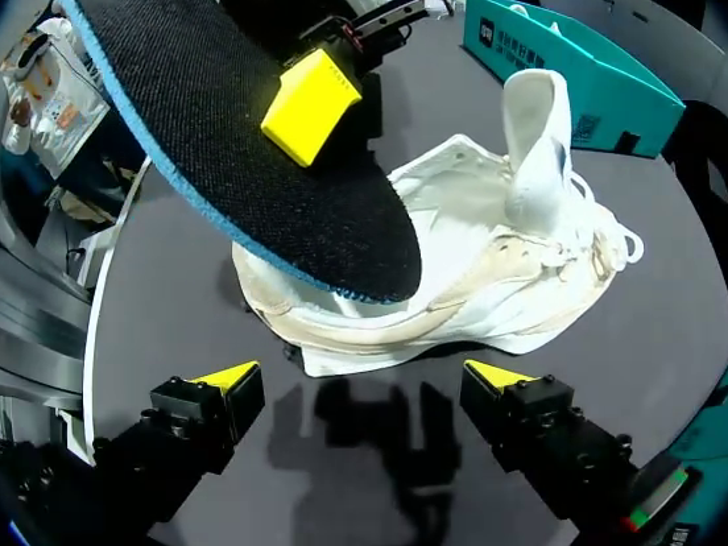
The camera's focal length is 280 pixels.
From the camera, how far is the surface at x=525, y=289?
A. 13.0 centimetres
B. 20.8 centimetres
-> A
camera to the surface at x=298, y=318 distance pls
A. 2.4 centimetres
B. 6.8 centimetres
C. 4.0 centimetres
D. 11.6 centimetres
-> D
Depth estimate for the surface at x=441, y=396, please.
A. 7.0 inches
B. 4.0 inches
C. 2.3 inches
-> A
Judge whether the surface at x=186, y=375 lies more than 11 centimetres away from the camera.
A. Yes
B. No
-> A
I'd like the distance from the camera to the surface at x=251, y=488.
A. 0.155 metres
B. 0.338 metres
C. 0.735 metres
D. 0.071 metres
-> A
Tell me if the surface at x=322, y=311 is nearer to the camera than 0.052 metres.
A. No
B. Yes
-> A
